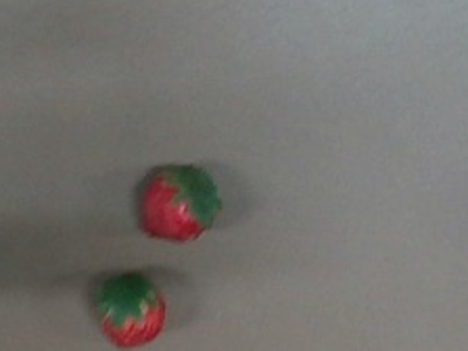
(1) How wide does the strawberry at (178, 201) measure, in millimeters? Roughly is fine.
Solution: about 35 millimeters
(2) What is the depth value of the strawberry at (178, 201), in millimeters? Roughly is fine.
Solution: about 347 millimeters
